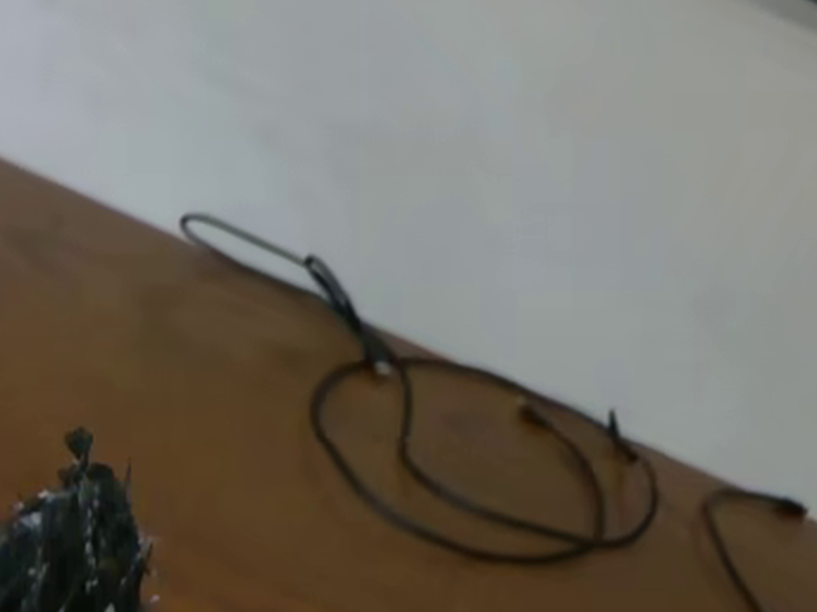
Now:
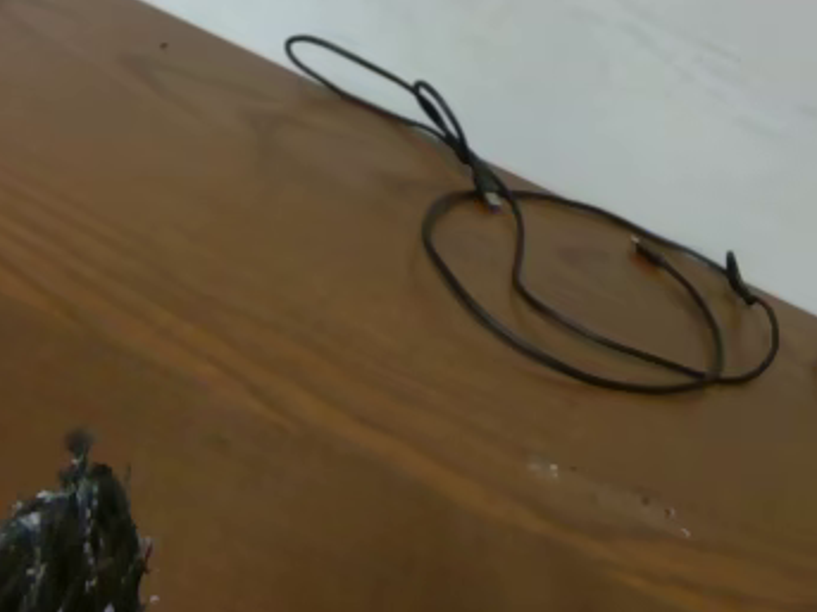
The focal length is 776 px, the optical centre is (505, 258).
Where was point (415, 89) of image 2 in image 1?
[307, 264]
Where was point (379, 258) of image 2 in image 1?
[265, 437]
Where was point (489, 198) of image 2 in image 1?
[379, 368]
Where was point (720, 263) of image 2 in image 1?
[603, 421]
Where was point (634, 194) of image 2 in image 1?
[520, 357]
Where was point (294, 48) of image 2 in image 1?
[188, 225]
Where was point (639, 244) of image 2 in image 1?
[526, 406]
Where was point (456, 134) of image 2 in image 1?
[344, 304]
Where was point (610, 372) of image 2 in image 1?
[494, 544]
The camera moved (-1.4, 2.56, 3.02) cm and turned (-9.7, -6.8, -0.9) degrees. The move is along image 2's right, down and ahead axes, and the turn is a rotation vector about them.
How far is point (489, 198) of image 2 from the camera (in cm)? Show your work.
Match in image 1: (379, 368)
Lens distortion: small
Corrected for the turn = (379, 368) rotated by (9.7, 6.8, 0.9) degrees = (472, 234)
Disparity in y = 234 - 198 = 36 px
Pixels from centre = 234 - 258 = -24 px
Depth = (focal length * move down - pixels from centre * move ahead) / disparity = (776 * 2.56 - (-24) * 3.02) / 36 = (1986.56 - (-72.48)) / 36 = 2059.04 / 36 = 57.2 cm
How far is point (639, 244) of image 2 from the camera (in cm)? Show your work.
Match in image 1: (526, 406)
Lens distortion: small
Corrected for the turn = (526, 406) rotated by (9.7, 6.8, 0.9) degrees = (617, 275)
Disparity in y = 275 - 244 = 31 px
Pixels from centre = 275 - 258 = 17 px
Depth = (focal length * move down - pixels from centre * move ahead) / disparity = (776 * 2.56 - 17 * 3.02) / 31 = (1986.56 - 51.34) / 31 = 1935.22 / 31 = 62.4 cm
